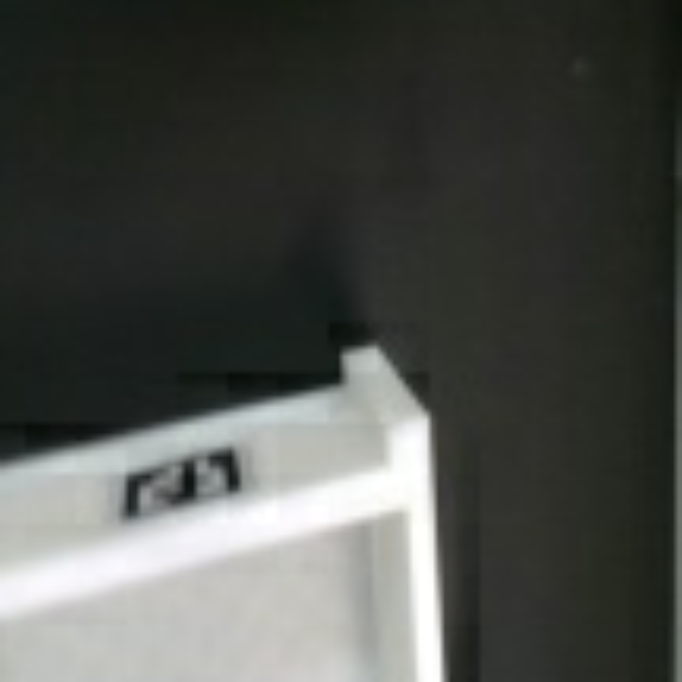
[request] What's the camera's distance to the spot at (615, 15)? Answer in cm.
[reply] 21.2 cm.
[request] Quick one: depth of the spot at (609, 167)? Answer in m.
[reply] 0.215 m.
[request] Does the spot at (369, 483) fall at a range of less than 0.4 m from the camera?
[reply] Yep.
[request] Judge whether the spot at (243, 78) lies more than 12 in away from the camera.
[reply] Nope.
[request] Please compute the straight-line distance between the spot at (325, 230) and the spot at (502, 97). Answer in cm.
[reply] 4.1 cm.
